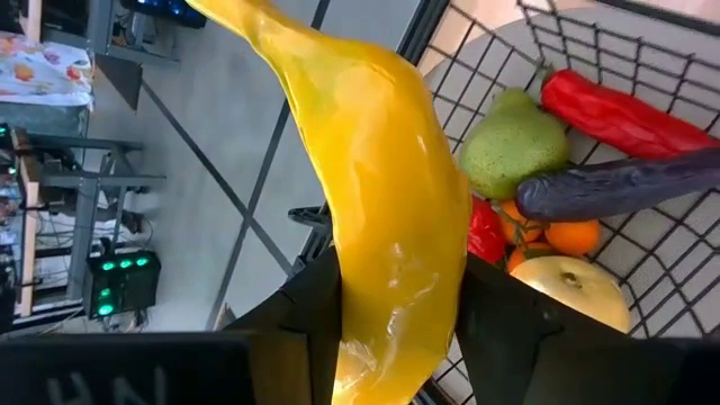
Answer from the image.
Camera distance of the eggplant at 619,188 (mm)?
Roughly 216 millimeters.
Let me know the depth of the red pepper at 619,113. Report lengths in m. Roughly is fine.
Maybe 0.26 meters.
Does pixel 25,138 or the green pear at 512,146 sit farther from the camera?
The more distant is pixel 25,138.
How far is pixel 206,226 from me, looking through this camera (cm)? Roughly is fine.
It's about 268 centimeters away.
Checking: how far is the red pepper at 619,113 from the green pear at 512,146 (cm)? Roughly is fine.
About 8 centimeters.
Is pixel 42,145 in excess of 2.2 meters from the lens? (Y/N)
Y.
